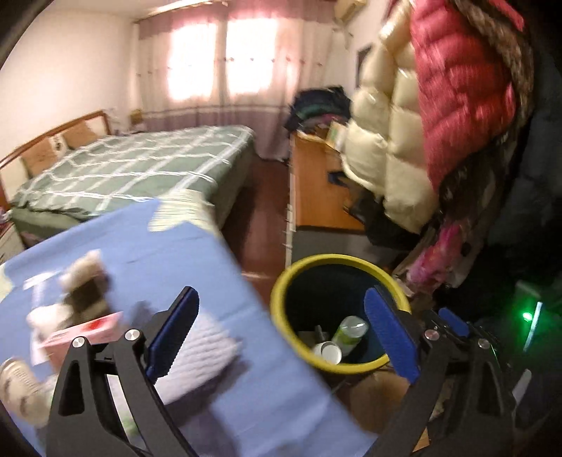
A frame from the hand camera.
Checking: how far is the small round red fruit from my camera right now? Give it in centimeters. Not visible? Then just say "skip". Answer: skip
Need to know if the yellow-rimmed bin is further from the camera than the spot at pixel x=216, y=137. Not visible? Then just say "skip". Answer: no
